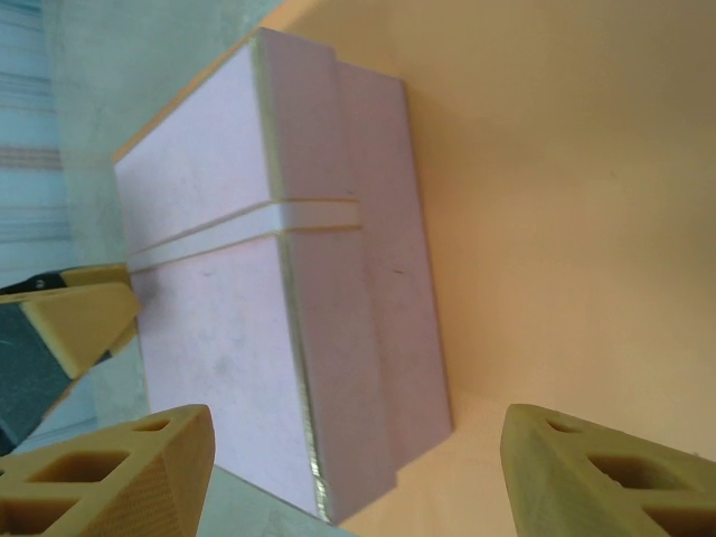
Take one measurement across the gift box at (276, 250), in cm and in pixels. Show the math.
Physical size ≈ 14.5 cm
Opposite edges: (246, 40), (315, 514)
Apparent size = √((315 − 246)² + (514 − 40)²) = 479 px
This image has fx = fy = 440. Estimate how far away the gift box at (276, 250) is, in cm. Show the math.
Distance from the camera = focal length × physical size / apparent size = 440 × 14.5 / 479 = 13.3 cm
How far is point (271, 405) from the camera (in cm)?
14.4
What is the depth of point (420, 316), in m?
0.168
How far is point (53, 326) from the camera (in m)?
0.171
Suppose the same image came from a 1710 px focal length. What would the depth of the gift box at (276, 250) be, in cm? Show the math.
Distance from the camera = focal length × physical size / apparent size = 1710 × 14.5 / 479 = 51.8 cm
